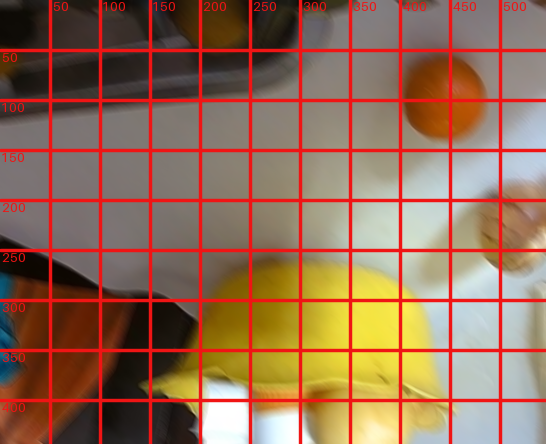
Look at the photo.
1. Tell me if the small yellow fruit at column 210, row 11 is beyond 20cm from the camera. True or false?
False
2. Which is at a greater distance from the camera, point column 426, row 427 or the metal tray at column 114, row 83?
Point column 426, row 427
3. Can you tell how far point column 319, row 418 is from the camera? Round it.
About 23cm
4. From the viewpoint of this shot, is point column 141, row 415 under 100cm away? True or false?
True
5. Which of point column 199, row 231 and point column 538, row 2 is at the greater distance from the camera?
Point column 199, row 231
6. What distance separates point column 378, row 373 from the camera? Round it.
About 24cm
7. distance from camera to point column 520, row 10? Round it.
About 14cm
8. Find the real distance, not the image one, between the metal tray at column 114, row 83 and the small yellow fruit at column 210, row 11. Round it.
About 7cm
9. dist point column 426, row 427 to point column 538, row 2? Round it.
About 32cm
